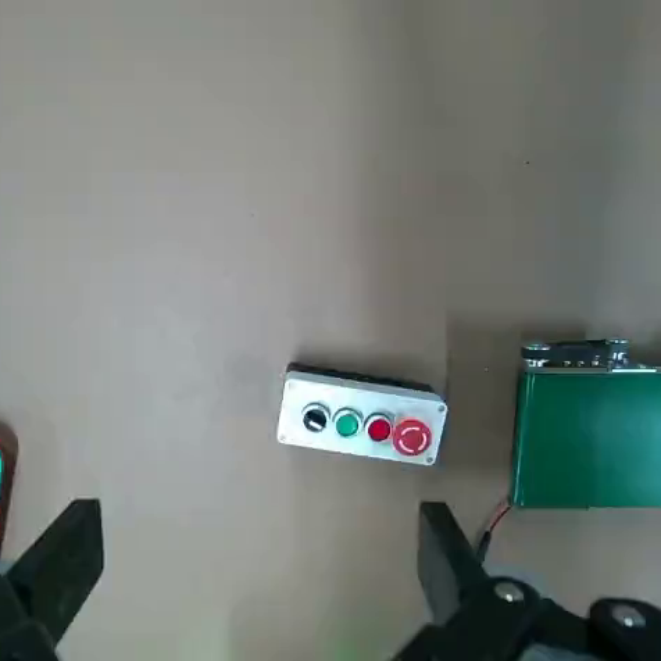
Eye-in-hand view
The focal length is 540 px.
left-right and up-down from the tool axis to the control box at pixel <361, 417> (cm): right by 7.3 and down by 8.4
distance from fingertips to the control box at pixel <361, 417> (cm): 40.8
